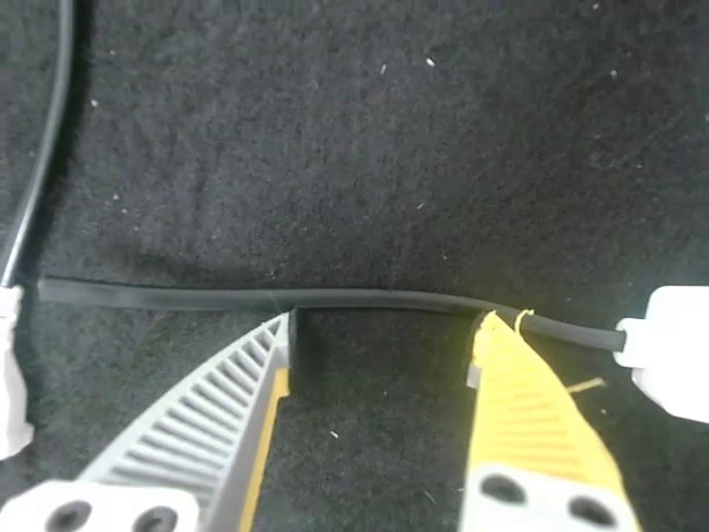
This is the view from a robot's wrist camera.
Give the depth of the point at column 450, row 280 relative to the camera.
A: 60 mm B: 247 mm C: 122 mm
C
Where along the depth axis is the socket at pixel column 676, row 350, counting from the camera?
A: 51 mm B: 23 mm C: 112 mm
C
Distance of the point at column 665, row 235 from the lens?
A: 218 mm B: 69 mm C: 123 mm D: 39 mm
C
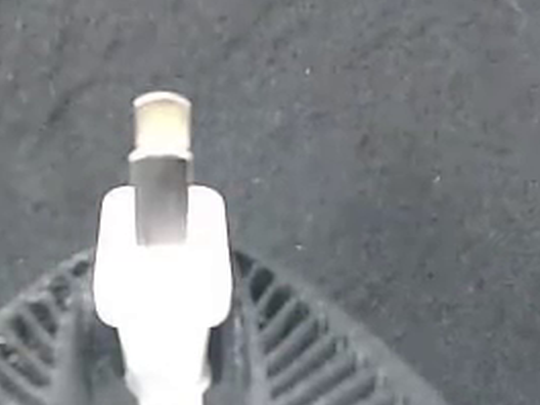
Give the depth of the point at column 72, row 86 relative to the camera.
A: 187 mm B: 402 mm
A
Where along the depth axis is the white two-prong plug at pixel column 166, row 379, counting from the camera?
A: 119 mm B: 256 mm
A
Distance of the point at column 432, row 336 from the lens?
A: 185 mm B: 261 mm C: 368 mm
A
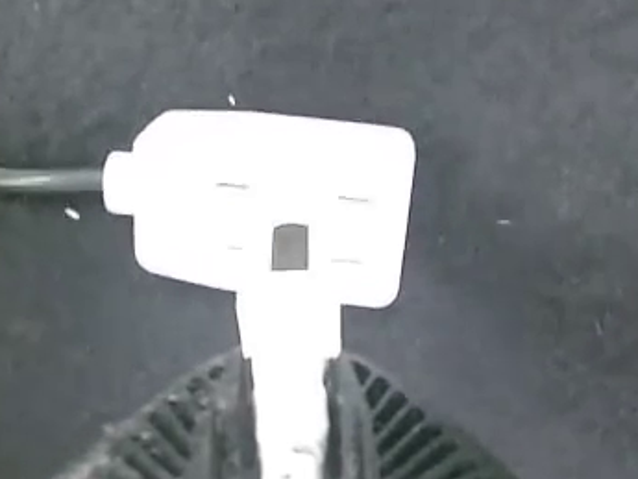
Give the depth of the plug at pixel column 291, row 455 relative to the camera.
A: 72 mm B: 126 mm
B
Where along the depth axis is the point at column 333, row 230, counting from the camera?
A: 145 mm B: 328 mm C: 218 mm
A
Distance of the socket block at pixel column 272, row 202 from the lens?
A: 306 mm B: 144 mm
B
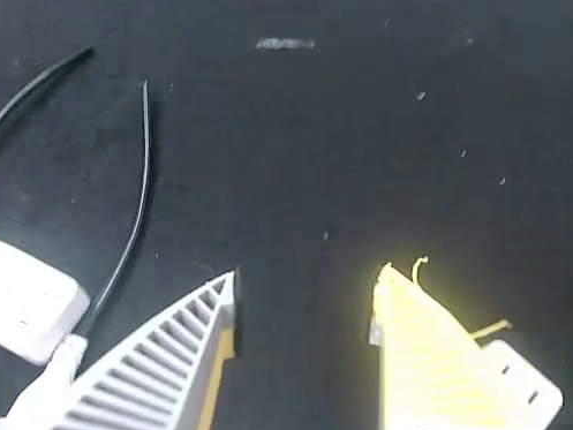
Give the depth of the white socket block at pixel column 8, row 295 relative to the camera.
A: 189 mm B: 86 mm
A
Where along the depth axis is the point at column 467, row 206, counting from the camera?
A: 119 mm B: 244 mm
B
Distance of the point at column 164, row 111 from the lens?
A: 47 mm B: 83 mm C: 260 mm D: 147 mm
C
